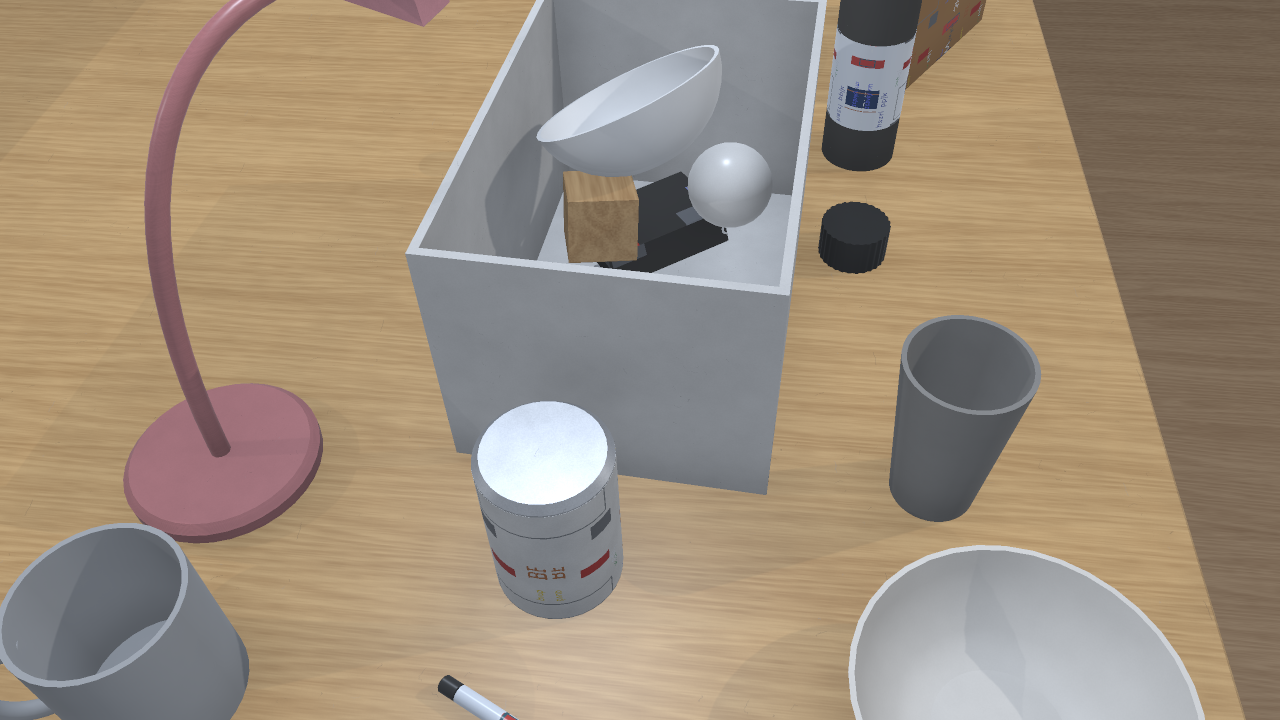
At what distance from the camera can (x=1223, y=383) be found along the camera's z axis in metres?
1.821

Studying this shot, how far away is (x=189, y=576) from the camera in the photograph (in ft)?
1.600

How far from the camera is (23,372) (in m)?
0.710

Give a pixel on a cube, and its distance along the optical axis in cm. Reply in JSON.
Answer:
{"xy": [600, 217], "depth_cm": 65.1}

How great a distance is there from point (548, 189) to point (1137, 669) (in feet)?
1.673

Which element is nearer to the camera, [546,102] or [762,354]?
[762,354]

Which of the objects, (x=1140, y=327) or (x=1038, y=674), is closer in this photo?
(x=1038, y=674)

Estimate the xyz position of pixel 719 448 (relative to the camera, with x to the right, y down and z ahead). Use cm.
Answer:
(4.7, 5.2, 59.8)

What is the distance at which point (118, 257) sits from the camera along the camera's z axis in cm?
79.1

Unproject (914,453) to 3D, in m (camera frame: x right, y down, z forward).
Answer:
(0.154, 0.052, 0.567)

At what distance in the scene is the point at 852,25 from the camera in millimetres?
756

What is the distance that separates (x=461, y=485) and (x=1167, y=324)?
5.621 feet

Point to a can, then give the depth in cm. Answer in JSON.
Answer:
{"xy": [550, 507], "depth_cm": 49.0}

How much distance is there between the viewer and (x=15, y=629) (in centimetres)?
48.2

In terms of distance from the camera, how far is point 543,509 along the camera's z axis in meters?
0.490

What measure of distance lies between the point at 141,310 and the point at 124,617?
27.9 centimetres

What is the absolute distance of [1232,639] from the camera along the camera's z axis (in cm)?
148.7

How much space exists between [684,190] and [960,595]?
0.344 m

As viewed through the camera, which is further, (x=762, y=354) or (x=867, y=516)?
(x=867, y=516)
